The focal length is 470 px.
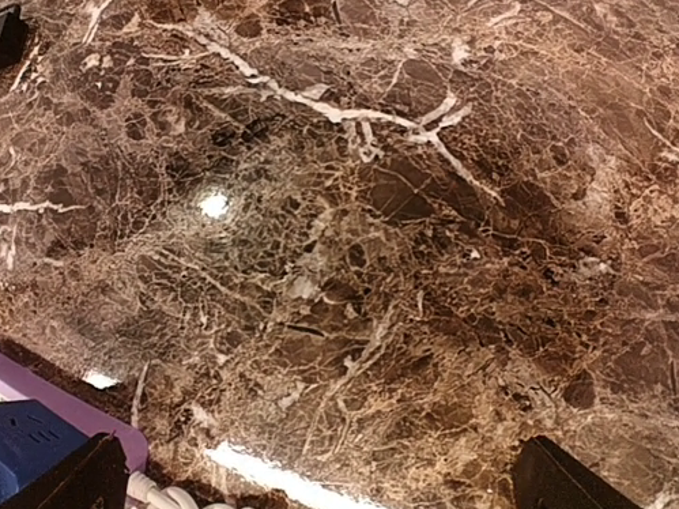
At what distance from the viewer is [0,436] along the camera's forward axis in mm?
145

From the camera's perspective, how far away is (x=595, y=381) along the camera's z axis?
0.182 metres

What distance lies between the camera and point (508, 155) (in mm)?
201

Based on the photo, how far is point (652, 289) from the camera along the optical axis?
0.597ft

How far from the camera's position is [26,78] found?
0.263 meters

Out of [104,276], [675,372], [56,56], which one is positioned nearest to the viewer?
[675,372]

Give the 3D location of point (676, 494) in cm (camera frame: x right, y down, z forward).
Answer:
(16.4, 11.8, 16.6)

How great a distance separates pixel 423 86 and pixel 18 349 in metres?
0.277

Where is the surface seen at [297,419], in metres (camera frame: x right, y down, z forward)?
(-0.019, 0.075, 0.203)

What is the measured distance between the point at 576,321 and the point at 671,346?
53mm

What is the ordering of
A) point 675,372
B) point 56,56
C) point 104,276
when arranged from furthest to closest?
point 56,56
point 104,276
point 675,372

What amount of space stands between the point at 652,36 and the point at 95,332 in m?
0.343

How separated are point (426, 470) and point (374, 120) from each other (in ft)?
0.532

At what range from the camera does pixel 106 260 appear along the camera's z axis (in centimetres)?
23.1

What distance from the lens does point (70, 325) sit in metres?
0.230

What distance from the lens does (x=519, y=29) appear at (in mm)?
207

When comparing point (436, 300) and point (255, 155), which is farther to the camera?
point (255, 155)

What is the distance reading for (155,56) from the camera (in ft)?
0.795

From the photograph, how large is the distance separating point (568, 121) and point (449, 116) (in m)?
0.058

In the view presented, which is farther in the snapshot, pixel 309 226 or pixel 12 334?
pixel 12 334

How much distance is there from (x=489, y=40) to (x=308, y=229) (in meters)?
0.131

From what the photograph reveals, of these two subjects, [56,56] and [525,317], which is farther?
[56,56]

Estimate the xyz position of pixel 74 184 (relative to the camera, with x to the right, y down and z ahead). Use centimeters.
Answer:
(-15.6, -4.0, 24.1)
